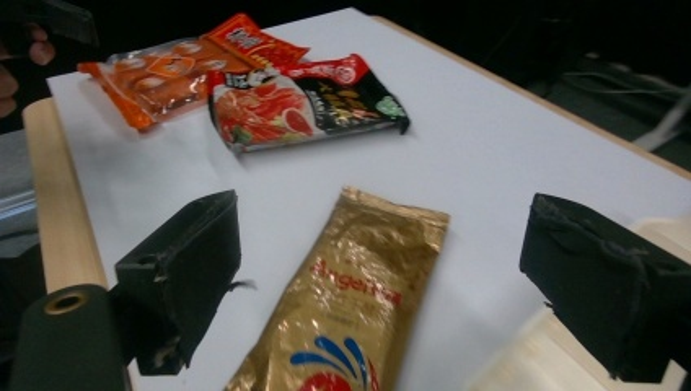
Question: Given 0.43 m, is the packet near (351, 300) nearer the camera than that?
Answer: Yes

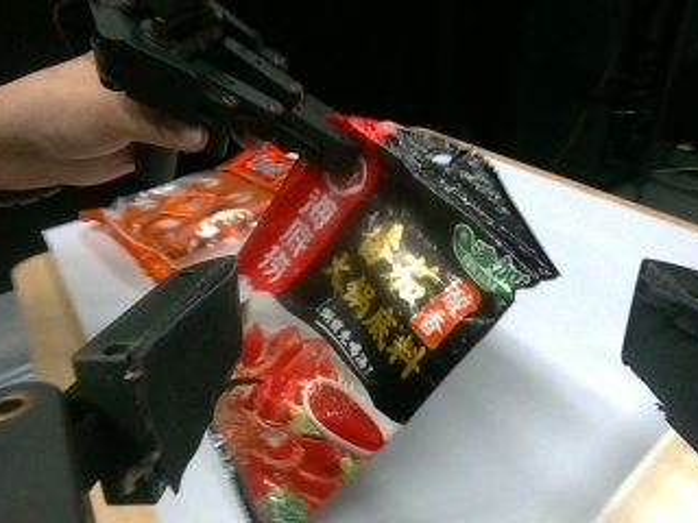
Question: Given 0.45 m, is the tilted packet near (393, 286) nearer the camera than that?
Answer: Yes

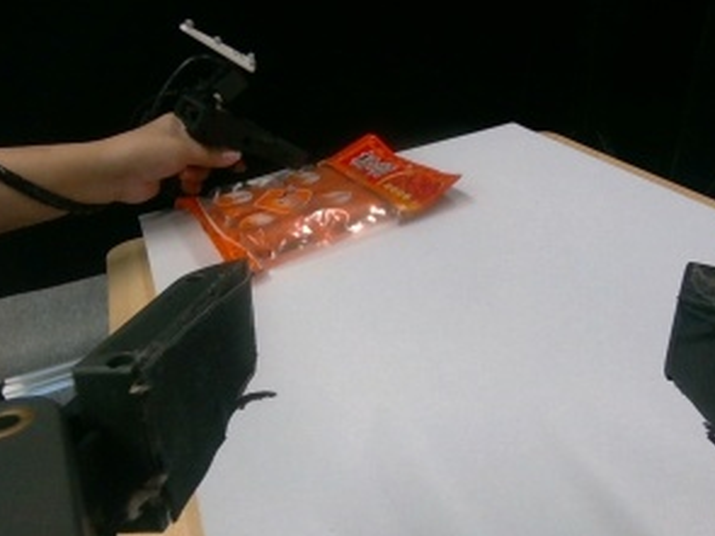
Question: Given 0.8 m, is the bag near (296, 204) nearer the camera than that?
Answer: Yes

